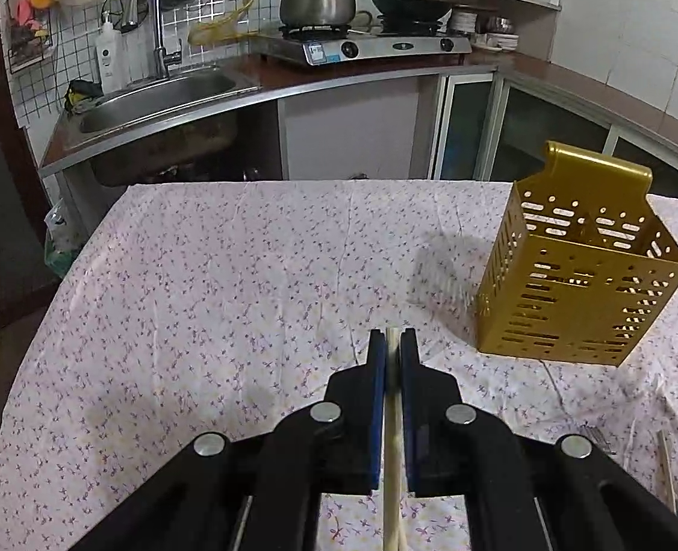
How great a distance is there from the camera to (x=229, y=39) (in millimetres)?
1131

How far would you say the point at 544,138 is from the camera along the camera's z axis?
121.0 centimetres

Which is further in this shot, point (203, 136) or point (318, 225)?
point (203, 136)

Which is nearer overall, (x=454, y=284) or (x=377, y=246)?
(x=454, y=284)

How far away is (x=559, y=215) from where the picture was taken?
27.5 cm

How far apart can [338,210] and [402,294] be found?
0.495ft

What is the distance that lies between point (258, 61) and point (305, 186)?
0.87 metres

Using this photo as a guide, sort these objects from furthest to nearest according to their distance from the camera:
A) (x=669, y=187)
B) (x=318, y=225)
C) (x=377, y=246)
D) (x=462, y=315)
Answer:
(x=669, y=187) → (x=318, y=225) → (x=377, y=246) → (x=462, y=315)

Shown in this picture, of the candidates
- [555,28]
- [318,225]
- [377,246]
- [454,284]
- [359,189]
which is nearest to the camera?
[454,284]

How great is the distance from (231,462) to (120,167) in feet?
3.07

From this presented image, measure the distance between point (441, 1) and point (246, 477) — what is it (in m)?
1.47

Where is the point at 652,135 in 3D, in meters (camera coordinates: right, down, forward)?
(0.966, -0.431, 0.790)

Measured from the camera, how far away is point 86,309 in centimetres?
32.3

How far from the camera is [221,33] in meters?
1.08

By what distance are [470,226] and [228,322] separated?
0.29 metres

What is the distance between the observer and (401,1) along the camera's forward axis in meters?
1.04

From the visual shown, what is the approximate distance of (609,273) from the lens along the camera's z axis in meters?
0.21

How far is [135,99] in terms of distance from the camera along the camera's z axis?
92.1cm

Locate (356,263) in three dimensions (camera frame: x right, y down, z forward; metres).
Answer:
(0.017, -0.012, 0.376)

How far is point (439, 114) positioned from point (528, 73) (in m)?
0.41

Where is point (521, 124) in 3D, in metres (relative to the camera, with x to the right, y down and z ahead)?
(0.717, -0.600, 1.265)

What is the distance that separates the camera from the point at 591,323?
0.820ft

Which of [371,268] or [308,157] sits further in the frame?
[308,157]
